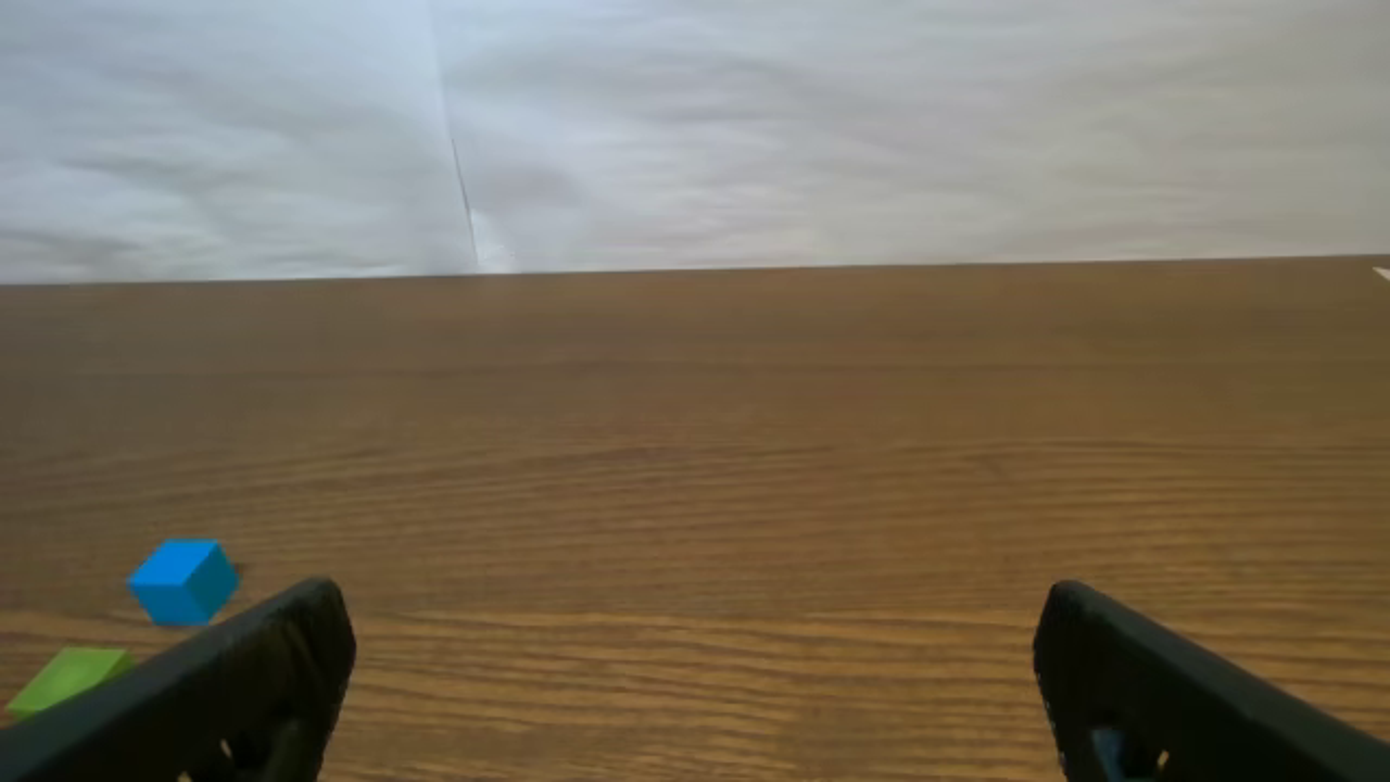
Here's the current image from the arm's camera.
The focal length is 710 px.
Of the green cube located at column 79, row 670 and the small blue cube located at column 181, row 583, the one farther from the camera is the small blue cube.
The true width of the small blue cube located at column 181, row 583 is 4.1 cm.
